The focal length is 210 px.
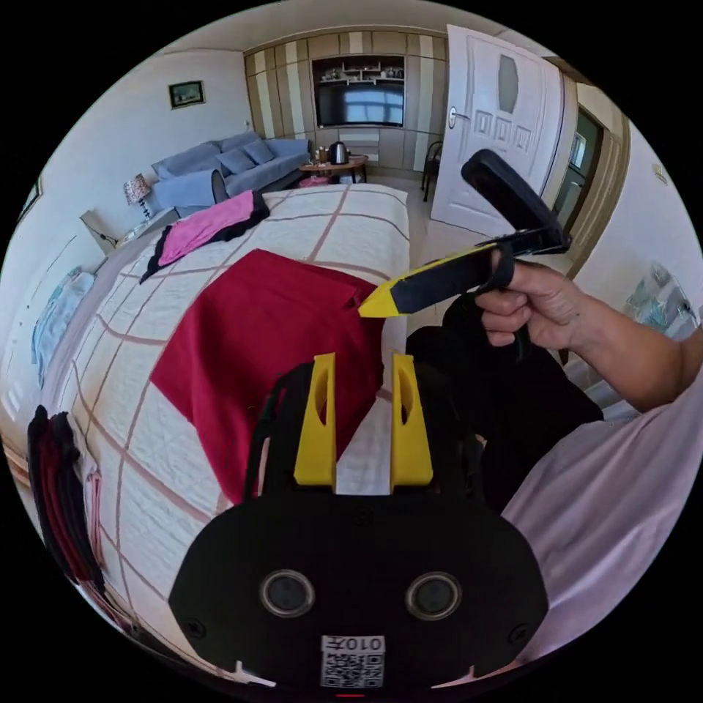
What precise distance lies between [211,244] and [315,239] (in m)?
0.30

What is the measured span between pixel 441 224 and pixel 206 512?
2.27 m

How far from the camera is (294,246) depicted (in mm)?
335

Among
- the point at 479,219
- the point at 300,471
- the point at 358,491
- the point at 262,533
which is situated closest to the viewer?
the point at 262,533

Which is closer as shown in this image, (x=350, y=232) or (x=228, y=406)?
(x=228, y=406)

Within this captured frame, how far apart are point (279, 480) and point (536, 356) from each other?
38.8 cm

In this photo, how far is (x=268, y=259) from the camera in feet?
0.93

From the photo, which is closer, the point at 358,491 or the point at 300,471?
the point at 300,471

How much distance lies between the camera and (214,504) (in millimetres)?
142

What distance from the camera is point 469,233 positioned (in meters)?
1.56

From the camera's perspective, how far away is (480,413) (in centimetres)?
25.6

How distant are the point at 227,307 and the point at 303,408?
0.22m

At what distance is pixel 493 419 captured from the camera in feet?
0.81

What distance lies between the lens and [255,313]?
228mm

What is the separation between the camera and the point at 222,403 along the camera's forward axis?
0.17 m

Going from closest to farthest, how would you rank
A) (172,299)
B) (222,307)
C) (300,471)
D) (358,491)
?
(300,471)
(358,491)
(222,307)
(172,299)

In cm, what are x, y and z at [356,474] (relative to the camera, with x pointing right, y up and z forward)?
(0.3, -10.7, 17.3)

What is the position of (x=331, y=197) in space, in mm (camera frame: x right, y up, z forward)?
(-60, 433, 450)

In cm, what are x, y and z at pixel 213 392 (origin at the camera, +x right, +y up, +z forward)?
(-13.2, -3.2, 16.6)

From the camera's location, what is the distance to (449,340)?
1.077 ft

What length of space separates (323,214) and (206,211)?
448mm

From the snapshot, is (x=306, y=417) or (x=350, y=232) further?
(x=350, y=232)

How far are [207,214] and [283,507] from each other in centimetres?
76.5
